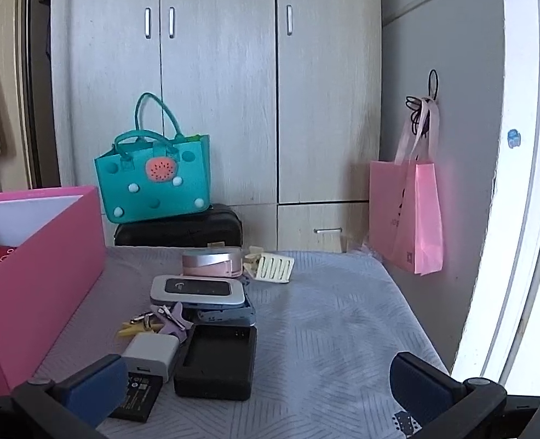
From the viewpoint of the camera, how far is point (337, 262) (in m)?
0.542

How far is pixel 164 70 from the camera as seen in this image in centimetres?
117.1

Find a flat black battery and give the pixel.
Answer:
(137, 393)

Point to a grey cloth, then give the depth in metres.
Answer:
(334, 325), 0.395 metres

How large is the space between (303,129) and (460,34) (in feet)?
2.010

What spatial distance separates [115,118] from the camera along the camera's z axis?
3.895 ft

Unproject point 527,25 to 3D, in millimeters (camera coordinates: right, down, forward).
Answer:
(504, -397, 620)

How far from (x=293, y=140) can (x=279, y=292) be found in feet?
3.010

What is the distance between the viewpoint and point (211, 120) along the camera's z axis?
4.079 feet

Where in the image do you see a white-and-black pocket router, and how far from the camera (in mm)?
[198, 290], 412 mm

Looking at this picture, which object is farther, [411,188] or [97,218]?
[411,188]

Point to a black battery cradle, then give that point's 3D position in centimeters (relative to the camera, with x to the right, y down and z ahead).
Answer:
(217, 363), at (-4.3, 11.8, 32.0)

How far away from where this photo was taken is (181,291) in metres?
0.404

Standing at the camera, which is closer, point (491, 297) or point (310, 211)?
point (491, 297)

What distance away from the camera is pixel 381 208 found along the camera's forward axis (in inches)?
44.89

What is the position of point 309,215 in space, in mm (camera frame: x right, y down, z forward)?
(134, -16, 1394)

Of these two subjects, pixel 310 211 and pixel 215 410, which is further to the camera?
pixel 310 211

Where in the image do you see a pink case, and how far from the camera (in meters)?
[211, 264], 0.458 meters

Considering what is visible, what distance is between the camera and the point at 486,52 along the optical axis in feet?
2.332

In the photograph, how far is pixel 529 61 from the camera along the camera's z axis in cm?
64.2

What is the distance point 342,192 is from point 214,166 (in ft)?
1.450

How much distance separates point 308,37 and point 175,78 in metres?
0.435

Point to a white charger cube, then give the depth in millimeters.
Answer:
(151, 355), 309 millimeters
